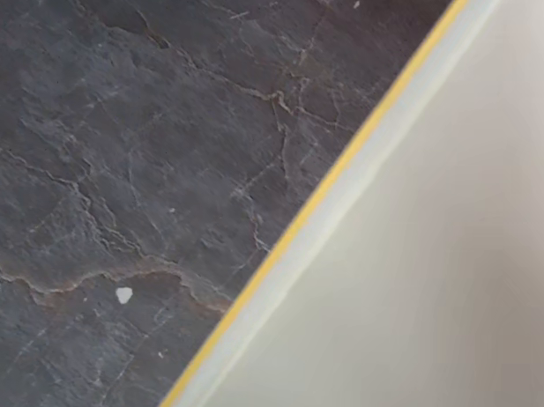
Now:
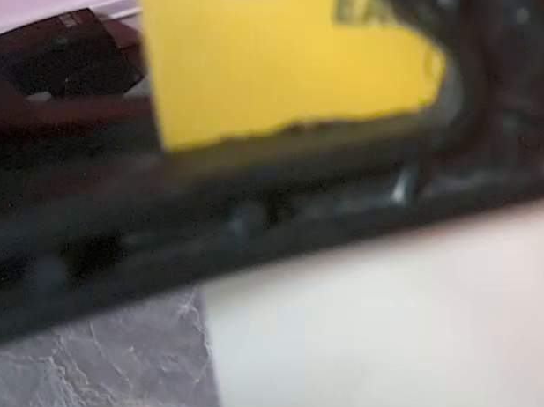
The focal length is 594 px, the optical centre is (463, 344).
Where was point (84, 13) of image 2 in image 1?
out of view
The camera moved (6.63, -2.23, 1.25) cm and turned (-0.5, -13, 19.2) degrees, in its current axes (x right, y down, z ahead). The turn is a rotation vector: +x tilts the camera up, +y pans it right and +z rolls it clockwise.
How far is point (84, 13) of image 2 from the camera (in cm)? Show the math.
In image 1: out of view, so can't triangulate
Depth ≈ 29.6 cm
